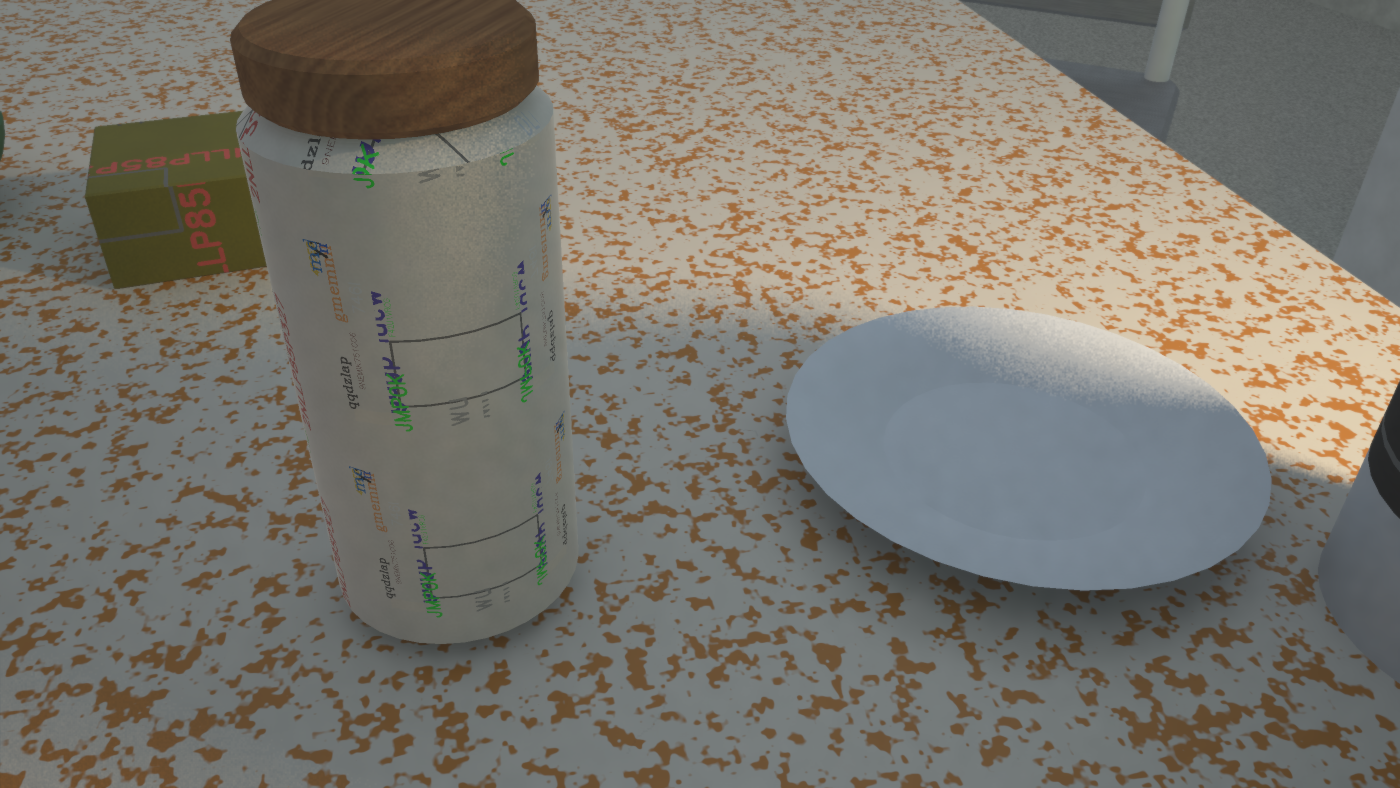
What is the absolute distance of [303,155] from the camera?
21.0cm

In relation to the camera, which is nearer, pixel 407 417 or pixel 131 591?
pixel 407 417

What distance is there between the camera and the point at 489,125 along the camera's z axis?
0.715ft

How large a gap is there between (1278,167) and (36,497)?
8.011 ft

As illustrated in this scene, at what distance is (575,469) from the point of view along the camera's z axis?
1.143ft

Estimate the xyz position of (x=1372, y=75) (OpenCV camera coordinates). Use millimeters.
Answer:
(1690, -800, 2779)

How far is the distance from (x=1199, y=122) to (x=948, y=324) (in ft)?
7.863

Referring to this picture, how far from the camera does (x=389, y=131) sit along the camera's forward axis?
206mm

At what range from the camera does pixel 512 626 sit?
11.18 inches

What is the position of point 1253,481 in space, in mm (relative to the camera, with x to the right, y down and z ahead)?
(163, 26, 325)

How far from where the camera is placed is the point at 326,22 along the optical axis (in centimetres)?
21.9

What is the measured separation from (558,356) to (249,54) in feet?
0.302

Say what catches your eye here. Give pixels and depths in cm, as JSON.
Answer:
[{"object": "plate", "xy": [1028, 448], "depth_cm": 35.5}]

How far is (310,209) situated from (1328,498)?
12.13 inches

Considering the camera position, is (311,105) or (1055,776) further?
(1055,776)

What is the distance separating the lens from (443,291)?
225mm

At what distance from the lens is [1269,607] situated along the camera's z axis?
0.305 meters

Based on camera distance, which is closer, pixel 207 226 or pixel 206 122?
pixel 207 226
